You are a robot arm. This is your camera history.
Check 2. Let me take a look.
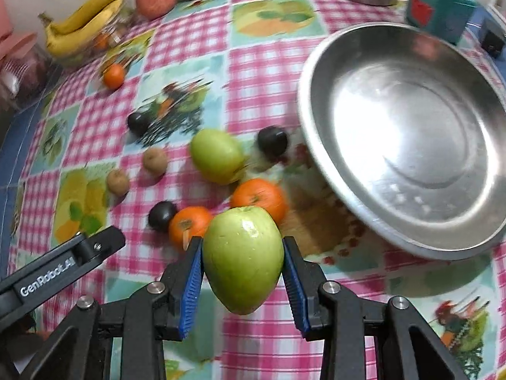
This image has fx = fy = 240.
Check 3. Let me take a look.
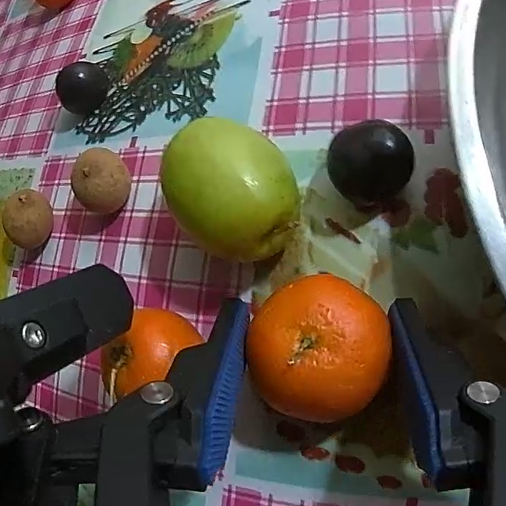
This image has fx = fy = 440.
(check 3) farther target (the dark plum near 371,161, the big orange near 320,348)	the dark plum
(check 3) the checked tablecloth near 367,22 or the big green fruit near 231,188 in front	the big green fruit
